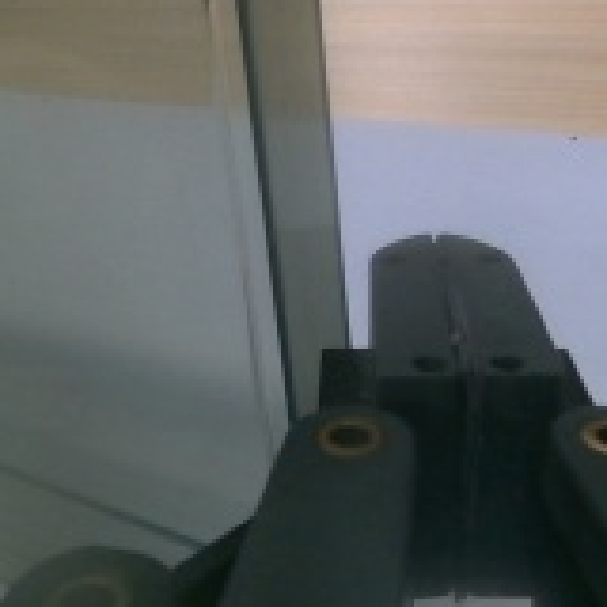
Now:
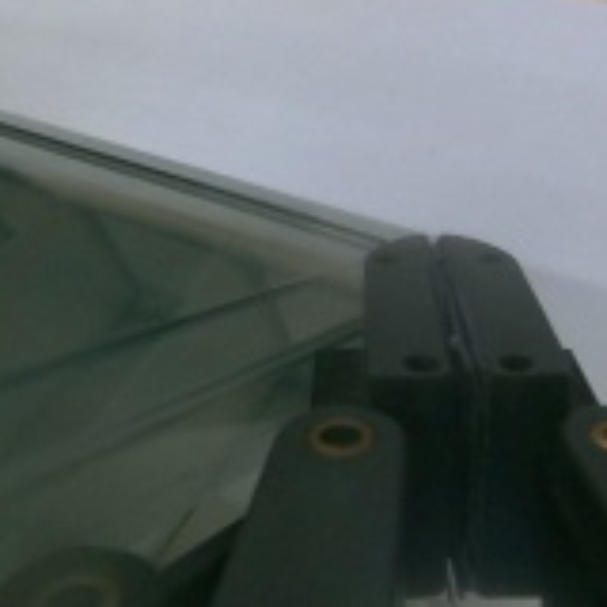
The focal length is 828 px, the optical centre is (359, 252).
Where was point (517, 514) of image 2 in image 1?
on the gripper
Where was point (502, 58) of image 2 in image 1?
[390, 227]
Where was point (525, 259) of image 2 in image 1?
hidden
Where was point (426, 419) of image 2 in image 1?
on the gripper
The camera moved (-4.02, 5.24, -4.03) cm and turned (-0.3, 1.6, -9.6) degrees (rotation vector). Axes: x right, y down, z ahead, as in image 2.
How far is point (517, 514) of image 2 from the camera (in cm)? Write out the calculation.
Match in image 1: it moves with the camera, so can't triangulate
Depth ≈ 7.8 cm
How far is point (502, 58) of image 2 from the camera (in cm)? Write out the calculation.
Match in image 1: (390, 227)
Lens distortion: small
Corrected for the turn = (390, 227) rotated by (0.3, -1.6, 9.6) degrees = (371, 226)
Parallax in y = 226 − 58 = 168 px
Pixels from centre = 226 − 252 = -26 px
Depth = (focal length × move down − pixels from centre × move ahead) / parallax = (828 × 5.24 − (-26) × (-4.03)) / 168 = (4338.72 − 104.78) / 168 = 4233.94 / 168 = 25.2 cm
